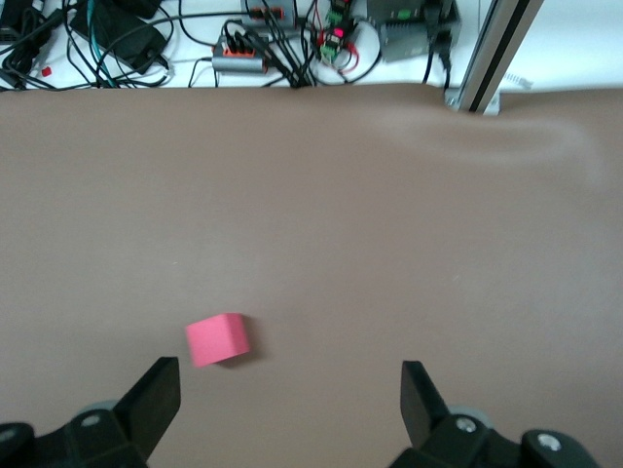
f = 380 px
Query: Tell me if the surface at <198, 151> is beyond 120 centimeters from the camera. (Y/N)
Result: N
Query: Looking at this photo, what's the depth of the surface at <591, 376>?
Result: 48.4 centimeters
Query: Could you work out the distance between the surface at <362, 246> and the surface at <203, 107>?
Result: 36.8 centimeters
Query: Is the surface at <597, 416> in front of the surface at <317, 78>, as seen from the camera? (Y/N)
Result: Y
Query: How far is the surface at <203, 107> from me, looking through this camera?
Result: 65.5 centimeters
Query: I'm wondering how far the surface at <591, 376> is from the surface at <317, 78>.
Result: 59.0 centimeters
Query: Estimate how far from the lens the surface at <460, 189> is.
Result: 55.6 centimeters
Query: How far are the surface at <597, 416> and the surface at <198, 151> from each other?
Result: 69.0 centimeters
